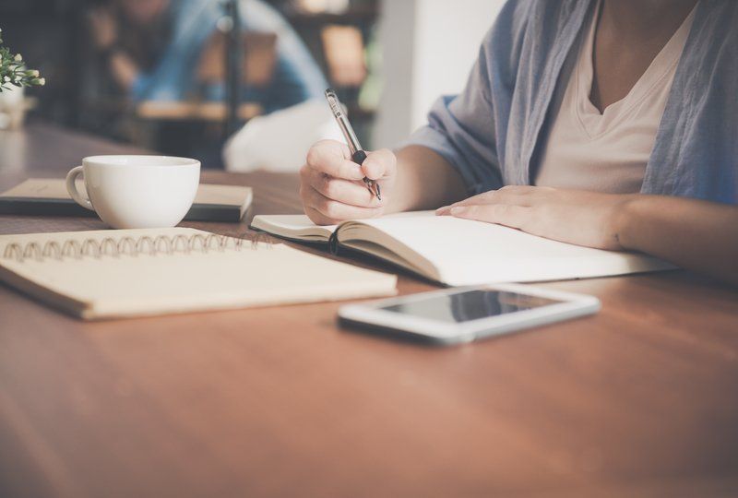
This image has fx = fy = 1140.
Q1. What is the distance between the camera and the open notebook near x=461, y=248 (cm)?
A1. 75.9 cm.

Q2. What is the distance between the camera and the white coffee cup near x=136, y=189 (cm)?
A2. 83.2 cm.

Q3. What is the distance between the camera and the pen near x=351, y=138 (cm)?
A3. 90.7 cm.

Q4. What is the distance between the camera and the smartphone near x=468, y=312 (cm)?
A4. 64.9 cm.

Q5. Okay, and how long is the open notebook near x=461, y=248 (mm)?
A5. 285 mm.

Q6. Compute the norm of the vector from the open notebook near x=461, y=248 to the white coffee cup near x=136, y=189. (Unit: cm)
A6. 24.6 cm.

